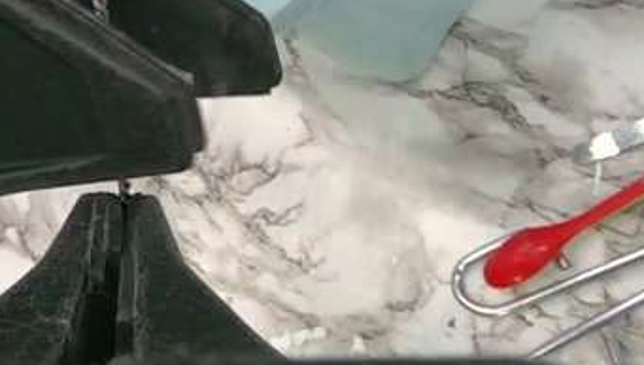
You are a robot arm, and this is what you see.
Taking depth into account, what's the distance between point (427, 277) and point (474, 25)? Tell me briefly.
I'd say 4.8 inches.

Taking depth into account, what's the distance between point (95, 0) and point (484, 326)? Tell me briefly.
I'd say 11.1 inches.

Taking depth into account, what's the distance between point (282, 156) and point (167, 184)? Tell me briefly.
I'd say 3.2 inches.

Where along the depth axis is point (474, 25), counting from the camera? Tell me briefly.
Looks like 16.2 inches.

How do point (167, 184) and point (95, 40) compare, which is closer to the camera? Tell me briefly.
Looks like point (95, 40).

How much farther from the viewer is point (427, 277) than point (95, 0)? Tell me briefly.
Point (427, 277) is farther by 10.4 inches.

